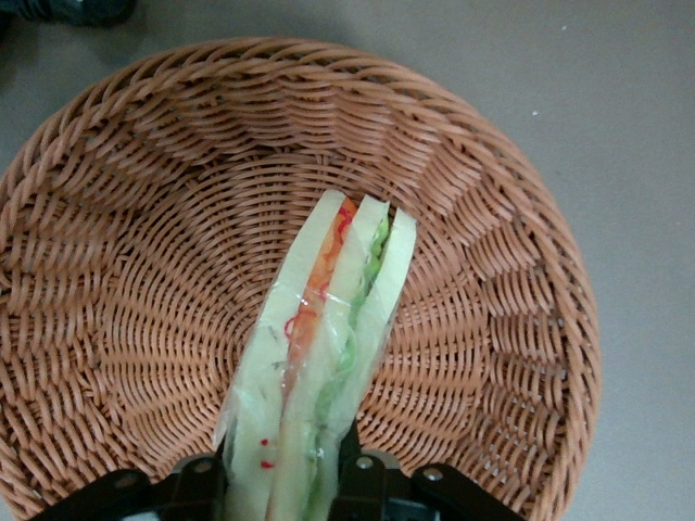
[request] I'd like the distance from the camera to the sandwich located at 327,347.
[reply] I'd estimate 15.7cm.
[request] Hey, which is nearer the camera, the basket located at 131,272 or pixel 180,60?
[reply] The nearer one is pixel 180,60.
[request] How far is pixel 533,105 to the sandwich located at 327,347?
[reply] Straight line: 16.5cm.
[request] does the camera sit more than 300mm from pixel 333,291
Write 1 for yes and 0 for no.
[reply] 0
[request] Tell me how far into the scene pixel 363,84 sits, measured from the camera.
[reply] It's about 16.7cm away.
